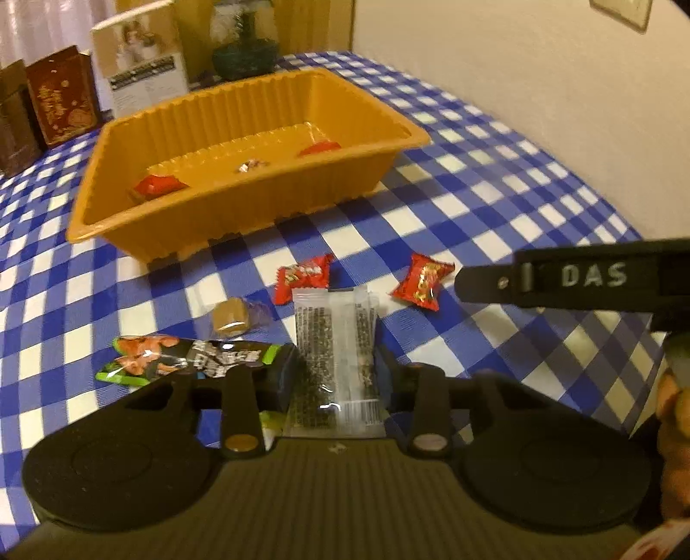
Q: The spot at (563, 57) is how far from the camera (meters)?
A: 0.272m.
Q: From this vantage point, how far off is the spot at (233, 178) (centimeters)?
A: 18.4cm.
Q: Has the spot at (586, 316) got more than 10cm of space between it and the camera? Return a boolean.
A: True
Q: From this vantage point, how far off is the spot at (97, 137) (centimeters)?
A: 37.4cm.
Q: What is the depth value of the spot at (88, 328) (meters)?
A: 0.180m.
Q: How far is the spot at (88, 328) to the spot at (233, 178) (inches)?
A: 6.0in.
